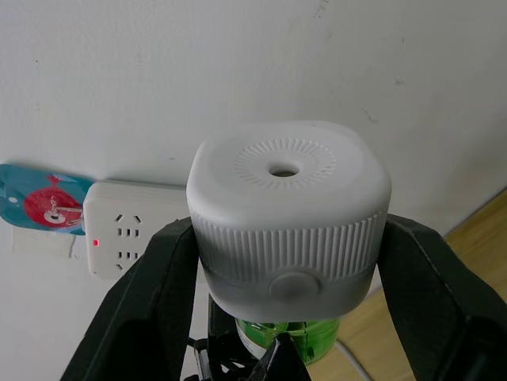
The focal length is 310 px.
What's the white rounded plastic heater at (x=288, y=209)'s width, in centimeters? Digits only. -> 5.0
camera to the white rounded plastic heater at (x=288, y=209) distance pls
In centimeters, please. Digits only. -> 7.2
